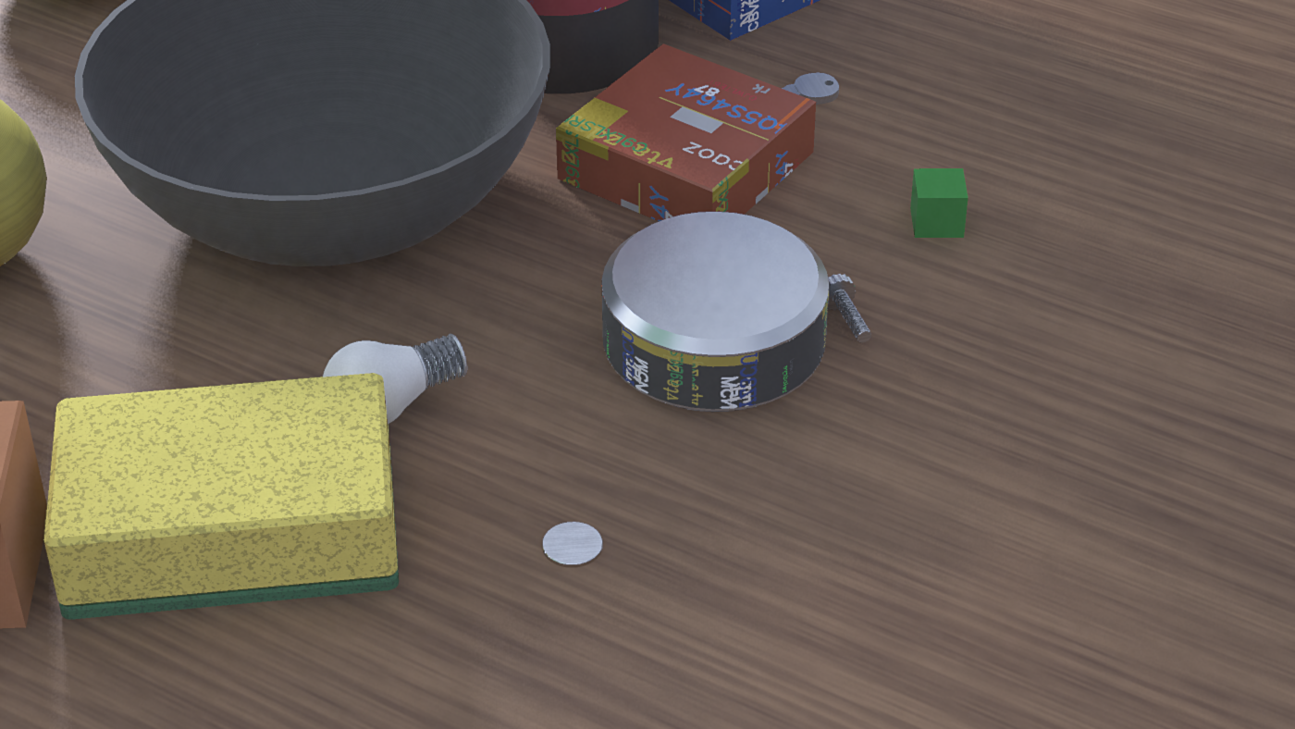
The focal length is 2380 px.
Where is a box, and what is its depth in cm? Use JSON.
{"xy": [684, 138], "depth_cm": 97.0}
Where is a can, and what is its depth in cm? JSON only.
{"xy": [714, 311], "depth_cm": 87.2}
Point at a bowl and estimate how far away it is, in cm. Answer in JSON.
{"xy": [313, 117], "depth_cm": 101.7}
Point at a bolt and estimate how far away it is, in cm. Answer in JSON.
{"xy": [844, 302], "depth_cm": 91.6}
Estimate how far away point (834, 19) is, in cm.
108.8
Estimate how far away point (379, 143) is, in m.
1.01
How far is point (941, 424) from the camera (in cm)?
87.7
